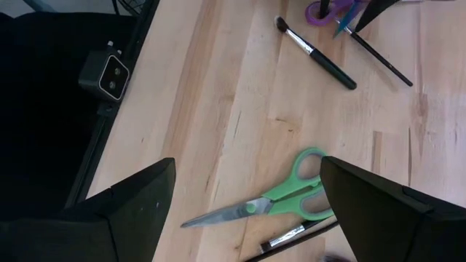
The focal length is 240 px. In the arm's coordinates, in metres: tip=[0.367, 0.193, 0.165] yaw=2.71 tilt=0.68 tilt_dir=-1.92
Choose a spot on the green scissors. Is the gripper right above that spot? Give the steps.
Green scissors: pixel (267, 204)
Going straight down, the gripper lands at: (252, 191)
Gap right in the picture ≈ 0.017 m
Gap up in the picture ≈ -0.014 m
Picture right, in the arm's axes = (cos(yaw), sin(yaw)) = (cos(2.71), sin(2.71)) = (-0.908, 0.418)
Picture up, in the arm's axes = (-sin(yaw), cos(yaw)) = (-0.418, -0.908)
Move = gap right × picture right + gap up × picture up = 0.017 × (-0.908, 0.418) + (-0.014) × (-0.418, -0.908) = (-0.010, 0.020) m
Goal = tip + move = (0.367, 0.193) + (-0.010, 0.020) = (0.357, 0.213) m
Distance to move = √((-0.010)² + 0.020²) = 0.022 m
Lined up (within 0.02 m)? 0.022 ≥ 0.02, so no
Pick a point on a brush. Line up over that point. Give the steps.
Brush: pixel (322, 60)
Going straight down, the gripper lands at: (252, 191)
Gap right in the picture ≈ 0.096 m
Gap up in the picture ≈ 0.162 m
Picture right, in the arm's axes = (cos(yaw), sin(yaw)) = (cos(2.71), sin(2.71)) = (-0.908, 0.418)
Picture up, in the arm's axes = (-sin(yaw), cos(yaw)) = (-0.418, -0.908)
Move = gap right × picture right + gap up × picture up = 0.096 × (-0.908, 0.418) + 0.162 × (-0.418, -0.908) = (-0.155, -0.107) m
Goal = tip + move = (0.367, 0.193) + (-0.155, -0.107) = (0.212, 0.086) m
Distance to move = √((-0.155)² + (-0.107)²) = 0.188 m
Lined up to begin with (within 0.02 m)? 0.188 ≥ 0.02, so no
